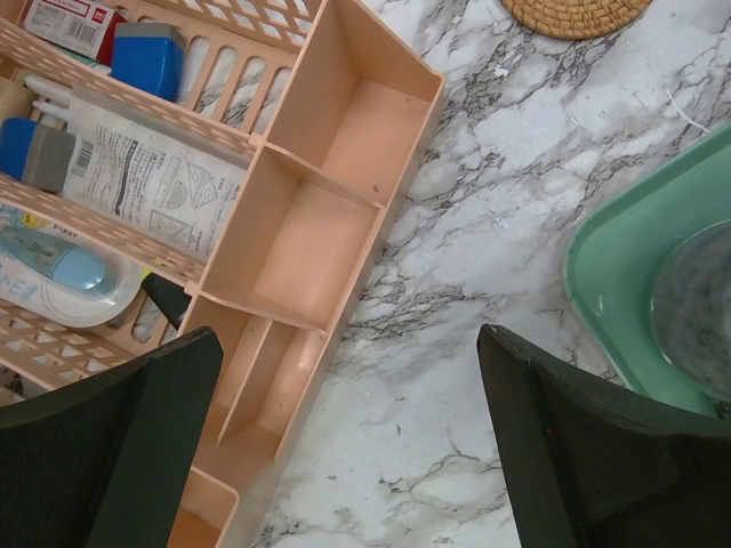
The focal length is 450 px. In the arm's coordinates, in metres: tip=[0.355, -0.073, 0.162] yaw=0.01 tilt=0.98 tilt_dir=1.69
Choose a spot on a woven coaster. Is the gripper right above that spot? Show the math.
Woven coaster: pixel (572, 19)
Spot straight below the gripper: (394, 329)
Offset right in the image ≈ 0.117 m
Offset up in the image ≈ 0.192 m
Image right, in the arm's axes = (cos(yaw), sin(yaw)) = (cos(0.01), sin(0.01)) = (1.000, 0.010)
Image up, in the arm's axes = (-sin(yaw), cos(yaw)) = (-0.010, 1.000)
Move = offset right * image right + offset up * image up = 0.117 * (1.000, 0.010) + 0.192 * (-0.010, 1.000) = (0.115, 0.193) m
Target = tip + move = (0.355, -0.073) + (0.115, 0.193) = (0.470, 0.120) m
Distance to move = sqrt(0.115^2 + 0.193^2) = 0.225 m
Lined up (within 0.02 m)? 0.225 >= 0.02, so no
